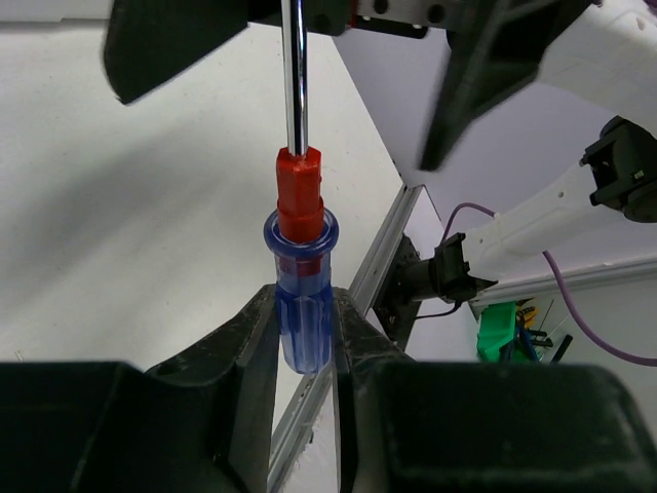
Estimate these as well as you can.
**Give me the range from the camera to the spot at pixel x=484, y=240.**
20.8 inches

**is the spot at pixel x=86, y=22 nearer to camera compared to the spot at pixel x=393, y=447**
no

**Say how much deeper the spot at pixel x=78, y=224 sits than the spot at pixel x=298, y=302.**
6.1 inches

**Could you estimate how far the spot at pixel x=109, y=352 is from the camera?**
10.9 inches

